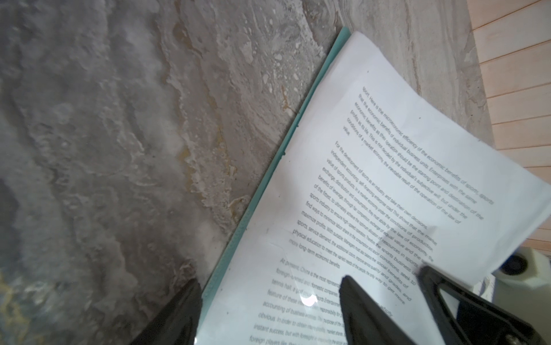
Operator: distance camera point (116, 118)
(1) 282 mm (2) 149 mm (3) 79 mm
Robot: 3
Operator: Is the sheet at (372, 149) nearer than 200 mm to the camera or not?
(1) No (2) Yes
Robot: 2
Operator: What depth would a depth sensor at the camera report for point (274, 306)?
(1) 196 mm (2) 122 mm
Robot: 2
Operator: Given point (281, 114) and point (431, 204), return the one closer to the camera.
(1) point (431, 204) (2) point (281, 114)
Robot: 2
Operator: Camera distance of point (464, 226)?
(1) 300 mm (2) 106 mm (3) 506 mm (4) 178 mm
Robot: 4
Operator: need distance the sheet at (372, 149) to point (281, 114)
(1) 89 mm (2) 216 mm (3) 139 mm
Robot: 1
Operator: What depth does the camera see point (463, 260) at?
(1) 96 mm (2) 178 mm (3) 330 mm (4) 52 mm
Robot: 2
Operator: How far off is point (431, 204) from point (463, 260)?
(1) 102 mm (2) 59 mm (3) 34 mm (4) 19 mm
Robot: 2
